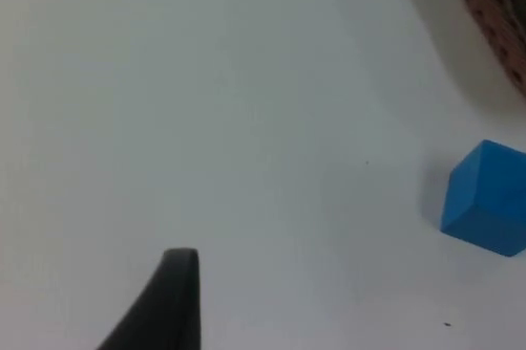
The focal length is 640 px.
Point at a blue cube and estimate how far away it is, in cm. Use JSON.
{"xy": [497, 197], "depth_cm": 39.2}
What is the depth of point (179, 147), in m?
0.439
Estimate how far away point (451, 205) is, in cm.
42.4
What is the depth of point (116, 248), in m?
0.399
